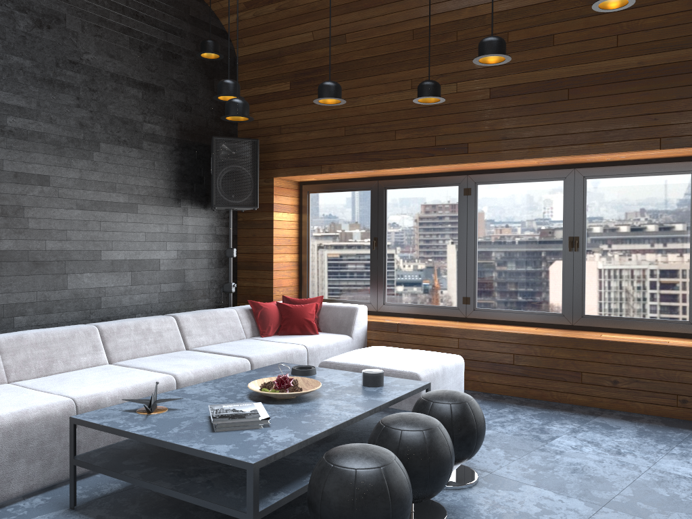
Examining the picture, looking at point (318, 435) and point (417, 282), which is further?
point (417, 282)

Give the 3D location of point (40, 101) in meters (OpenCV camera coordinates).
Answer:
(-2.37, -1.21, 4.65)

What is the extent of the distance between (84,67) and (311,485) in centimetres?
417

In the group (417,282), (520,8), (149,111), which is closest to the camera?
(520,8)

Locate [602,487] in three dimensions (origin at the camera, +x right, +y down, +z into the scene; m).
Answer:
(1.32, 1.18, 3.09)

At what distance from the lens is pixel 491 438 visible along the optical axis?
3.88 meters

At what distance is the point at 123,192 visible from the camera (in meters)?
5.30

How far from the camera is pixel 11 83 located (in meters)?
4.45

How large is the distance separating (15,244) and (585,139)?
14.5 ft

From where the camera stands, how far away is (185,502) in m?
2.88

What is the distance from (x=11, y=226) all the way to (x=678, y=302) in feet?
17.0

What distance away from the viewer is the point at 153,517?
2716 mm

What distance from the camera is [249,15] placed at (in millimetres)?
6106

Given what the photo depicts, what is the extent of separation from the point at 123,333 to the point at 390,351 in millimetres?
1915

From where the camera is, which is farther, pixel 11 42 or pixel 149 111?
pixel 149 111

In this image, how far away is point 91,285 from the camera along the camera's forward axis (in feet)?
16.6

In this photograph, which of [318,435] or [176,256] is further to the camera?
[176,256]

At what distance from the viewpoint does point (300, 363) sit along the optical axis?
4750 mm

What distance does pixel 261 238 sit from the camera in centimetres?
639

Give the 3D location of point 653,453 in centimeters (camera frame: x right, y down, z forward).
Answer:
(185, 117, 360)

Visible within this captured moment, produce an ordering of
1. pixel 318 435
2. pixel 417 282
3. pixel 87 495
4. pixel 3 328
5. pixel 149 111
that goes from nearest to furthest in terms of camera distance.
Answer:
pixel 318 435 → pixel 87 495 → pixel 3 328 → pixel 149 111 → pixel 417 282

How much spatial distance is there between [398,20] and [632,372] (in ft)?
11.8

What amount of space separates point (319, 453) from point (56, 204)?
10.5 ft
